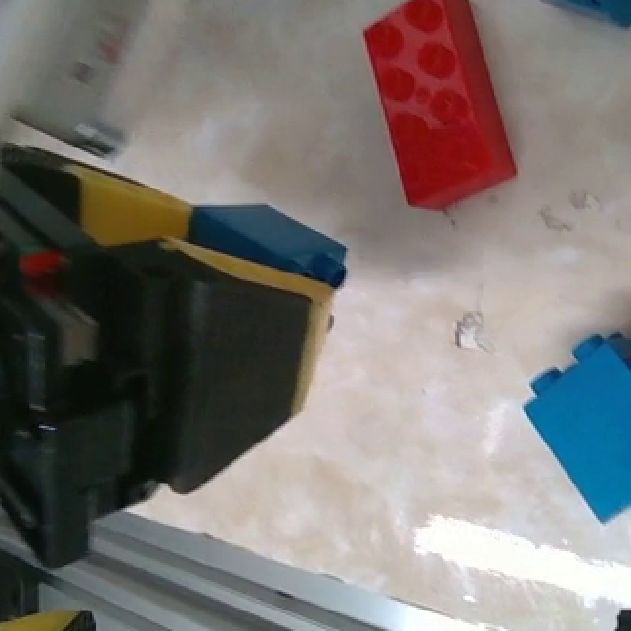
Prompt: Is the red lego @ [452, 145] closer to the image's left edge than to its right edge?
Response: no

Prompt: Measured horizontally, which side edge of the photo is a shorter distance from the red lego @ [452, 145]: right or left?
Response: right

